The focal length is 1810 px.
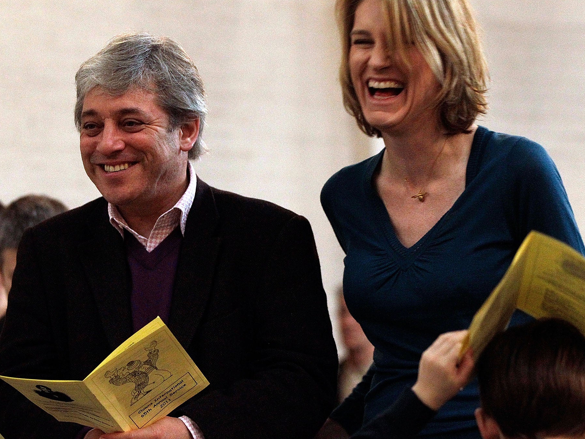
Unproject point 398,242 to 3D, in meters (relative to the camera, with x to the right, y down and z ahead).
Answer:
(0.28, 0.06, 4.76)

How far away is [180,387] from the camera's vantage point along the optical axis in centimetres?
450

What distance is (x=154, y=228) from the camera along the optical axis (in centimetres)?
542

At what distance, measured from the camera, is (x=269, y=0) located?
1354 cm

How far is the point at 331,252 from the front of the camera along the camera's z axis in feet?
44.3

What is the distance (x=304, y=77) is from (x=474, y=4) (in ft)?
4.59

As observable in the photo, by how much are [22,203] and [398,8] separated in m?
4.45

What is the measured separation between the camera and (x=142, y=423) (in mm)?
4608

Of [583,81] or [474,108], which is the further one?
[583,81]

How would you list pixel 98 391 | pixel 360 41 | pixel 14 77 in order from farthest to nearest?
1. pixel 14 77
2. pixel 360 41
3. pixel 98 391

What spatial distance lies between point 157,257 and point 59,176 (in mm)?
7387

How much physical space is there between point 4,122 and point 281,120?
2.21m

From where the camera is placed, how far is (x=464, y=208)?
15.1ft

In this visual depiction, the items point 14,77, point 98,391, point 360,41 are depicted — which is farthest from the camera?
point 14,77

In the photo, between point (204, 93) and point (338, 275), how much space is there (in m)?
7.92

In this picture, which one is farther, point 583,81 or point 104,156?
point 583,81

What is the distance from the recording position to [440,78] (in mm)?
4685

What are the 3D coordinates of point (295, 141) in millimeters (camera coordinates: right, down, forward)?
(24, -588, 13680)

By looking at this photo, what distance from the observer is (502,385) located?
372 centimetres

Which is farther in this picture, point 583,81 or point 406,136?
point 583,81

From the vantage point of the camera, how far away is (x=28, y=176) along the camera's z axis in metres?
12.6

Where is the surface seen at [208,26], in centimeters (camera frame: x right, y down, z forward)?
(-61, -141, 1324)

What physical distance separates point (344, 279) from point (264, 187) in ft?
28.3
